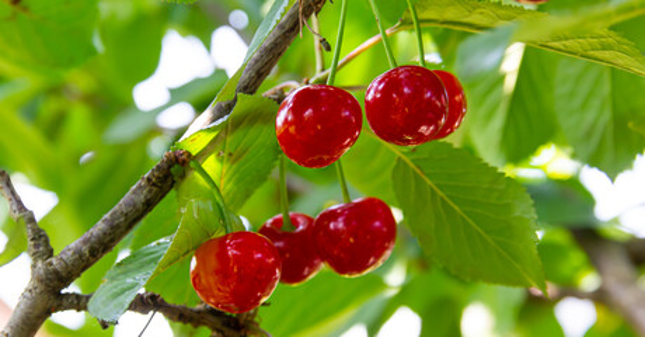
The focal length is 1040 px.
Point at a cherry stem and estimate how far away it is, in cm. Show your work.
Pixel: (285, 198)
Edges: (282, 155), (288, 230)
Span in the image = sqrt((288 - 282)^2 + (230 - 155)^2) = 75 px
Real span ≈ 2.1 cm
Distance = focal length * real span / span in the image = 1040 * 2.1 / 75 = 29.1 cm
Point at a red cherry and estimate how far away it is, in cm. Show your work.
Pixel: (236, 271)
Edges: (192, 282), (279, 259)
Span in the image = sqrt((279 - 192)^2 + (282 - 259)^2) = 90 px
Real span ≈ 2.1 cm
Distance = focal length * real span / span in the image = 1040 * 2.1 / 90 = 24.3 cm
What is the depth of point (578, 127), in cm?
35.4
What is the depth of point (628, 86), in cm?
33.5
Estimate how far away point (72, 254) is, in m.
0.24
